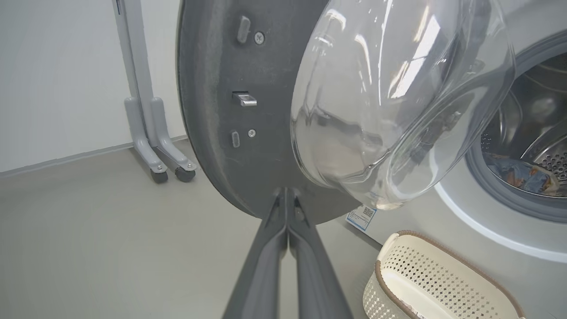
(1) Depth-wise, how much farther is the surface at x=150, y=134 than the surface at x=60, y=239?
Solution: 30.4 centimeters behind.
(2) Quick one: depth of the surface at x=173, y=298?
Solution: Somewhere near 44.3 centimeters.
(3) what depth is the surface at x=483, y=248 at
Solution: Looks like 42.3 centimeters.
